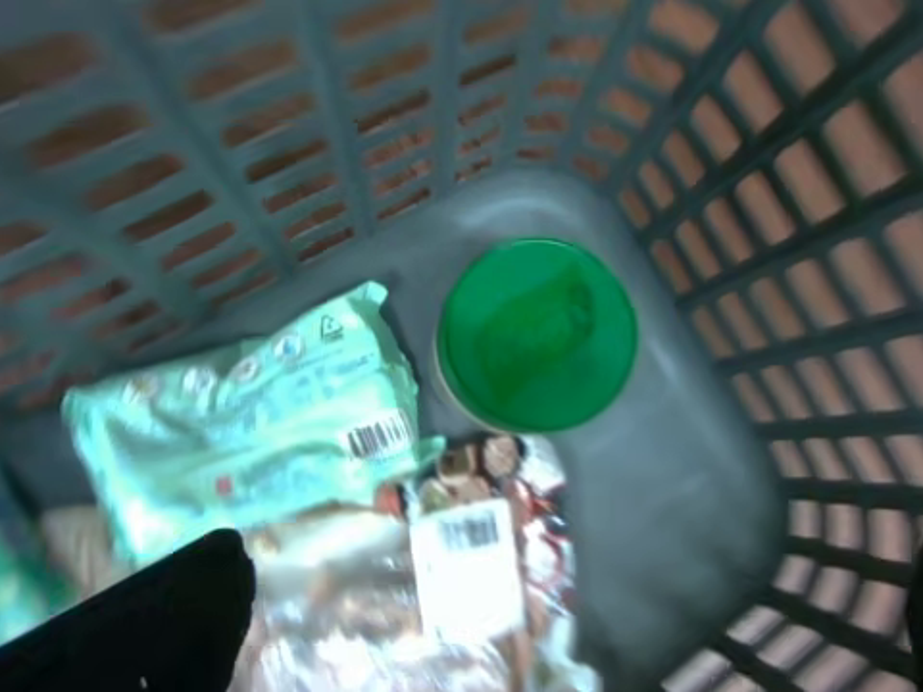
Question: hey, in this photo is the grey basket at pixel x=847, y=172 on the left or right side of the round green lid?
Answer: right

Question: Using the wrist camera's axes, express the position of the grey basket at pixel x=847, y=172 relative to the barcode label at pixel x=381, y=439 as left/right, up/down and forward/back distances. Answer in m. Round it. Use signs: + is right and down and forward.
Answer: (+0.15, -0.09, -0.07)

Question: Is the 0.1 meters opening of the gripper wide enough for the round green lid? Reply YES or NO.
Answer: YES

Question: If you start at the round green lid and move toward the grey basket at pixel x=847, y=172 in the picture, do you go down or up?
Answer: up

